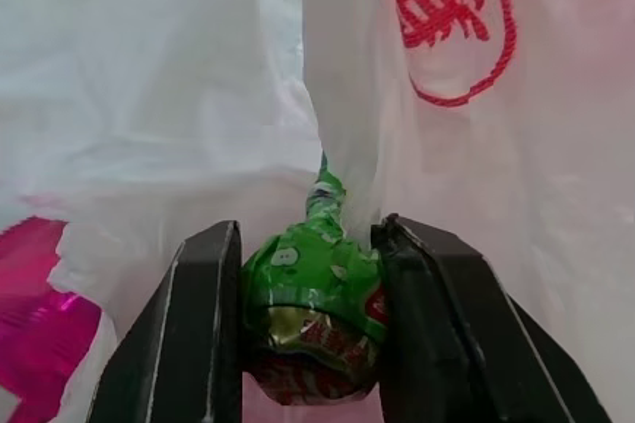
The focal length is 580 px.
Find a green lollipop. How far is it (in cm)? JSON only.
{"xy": [310, 311], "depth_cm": 7.6}
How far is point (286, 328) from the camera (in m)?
0.08
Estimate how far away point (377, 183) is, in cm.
8.6
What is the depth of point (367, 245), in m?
0.08
